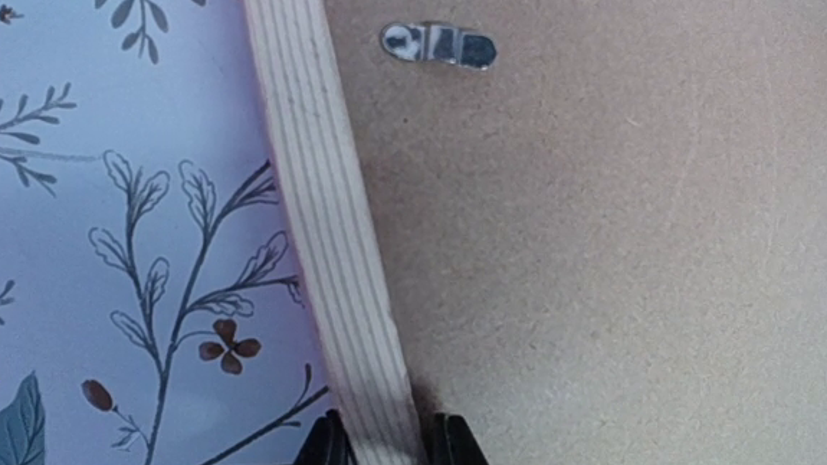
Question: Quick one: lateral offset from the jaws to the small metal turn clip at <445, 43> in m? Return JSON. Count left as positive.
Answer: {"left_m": -0.011}

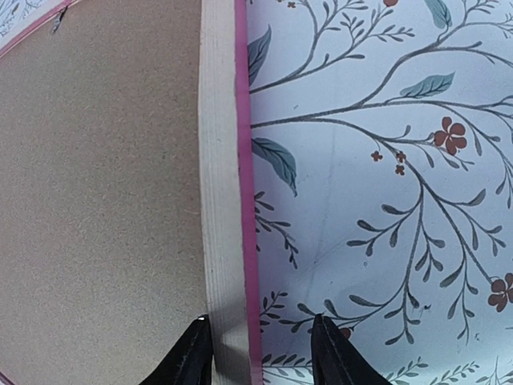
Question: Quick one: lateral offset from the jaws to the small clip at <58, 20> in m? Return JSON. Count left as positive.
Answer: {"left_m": 0.150}

